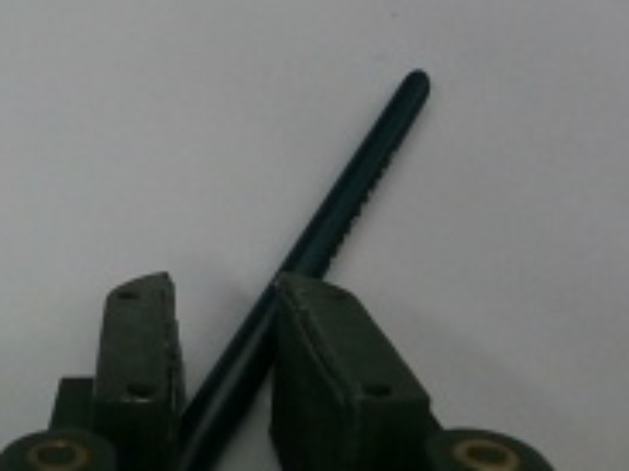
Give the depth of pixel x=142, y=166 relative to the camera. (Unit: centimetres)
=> 11.8 cm
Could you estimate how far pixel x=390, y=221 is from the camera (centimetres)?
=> 12.1 cm
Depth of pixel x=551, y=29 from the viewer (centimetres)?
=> 14.1 cm
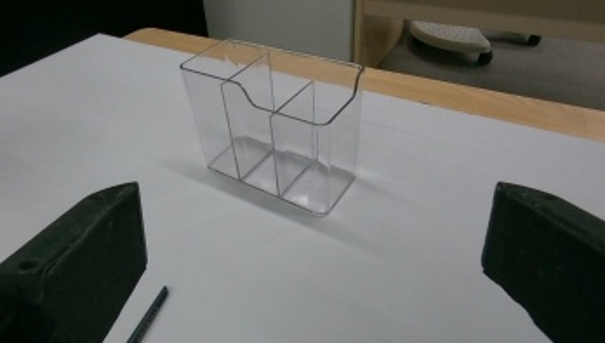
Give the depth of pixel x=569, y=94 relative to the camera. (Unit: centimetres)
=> 146.1 cm
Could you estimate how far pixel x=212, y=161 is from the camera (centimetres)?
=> 32.9 cm
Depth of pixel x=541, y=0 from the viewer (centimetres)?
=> 117.4 cm
